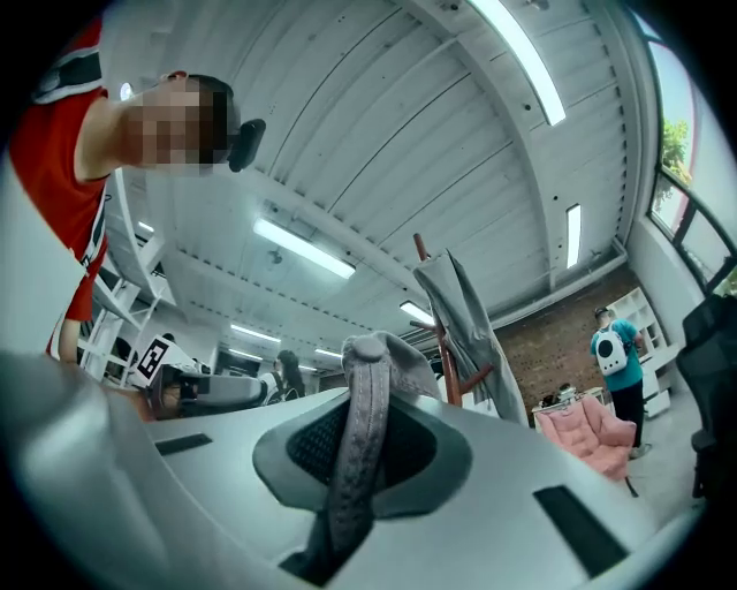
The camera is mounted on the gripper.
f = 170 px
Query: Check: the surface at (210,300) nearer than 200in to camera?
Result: yes
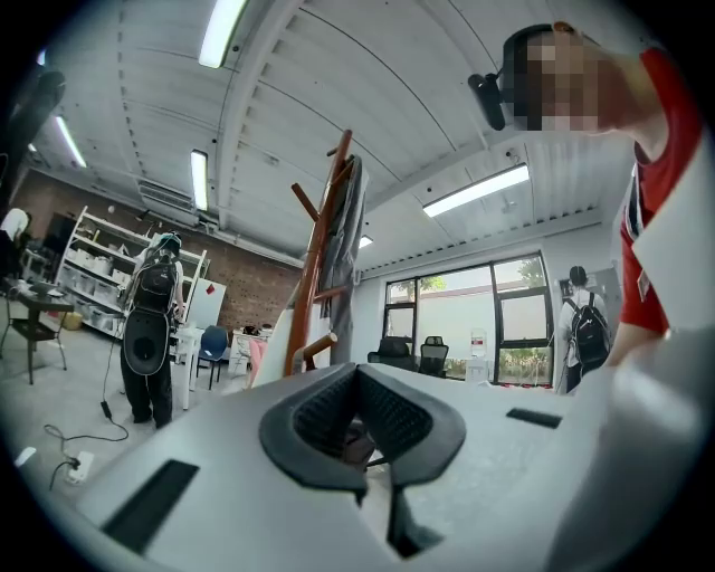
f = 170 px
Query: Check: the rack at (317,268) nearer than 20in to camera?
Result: yes
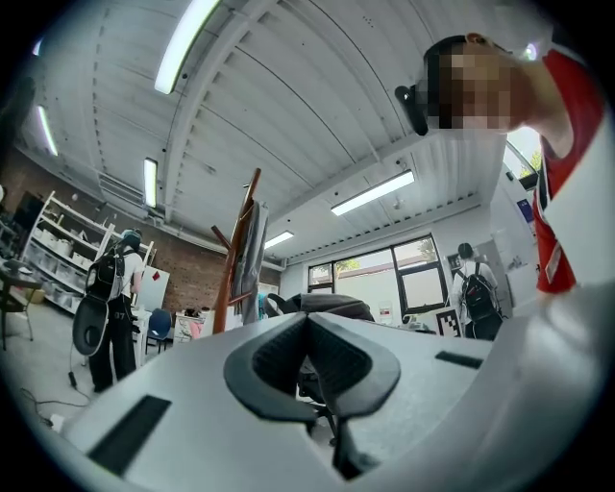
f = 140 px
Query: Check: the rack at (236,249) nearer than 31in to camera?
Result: yes
